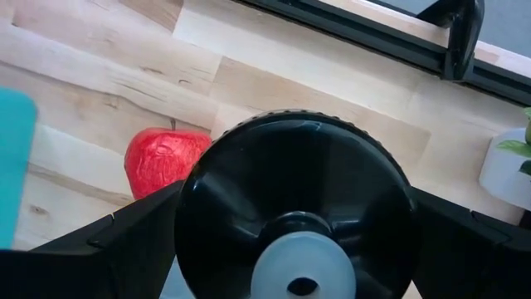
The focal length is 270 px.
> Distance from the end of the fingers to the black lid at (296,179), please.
3 centimeters.
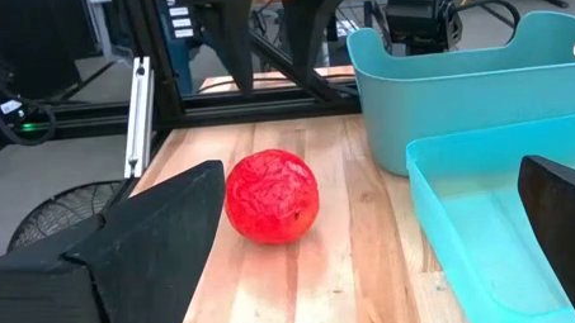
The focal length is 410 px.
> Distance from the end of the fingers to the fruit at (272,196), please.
23 centimeters.
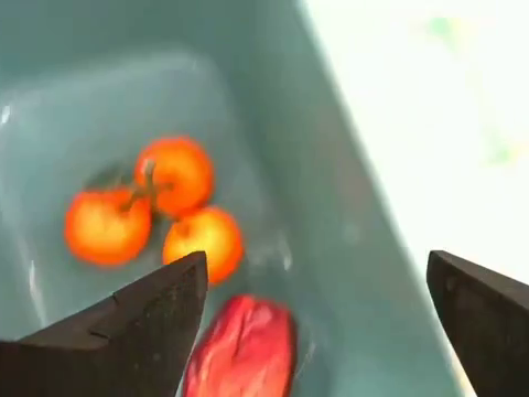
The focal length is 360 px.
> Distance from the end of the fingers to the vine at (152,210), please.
14 centimeters.
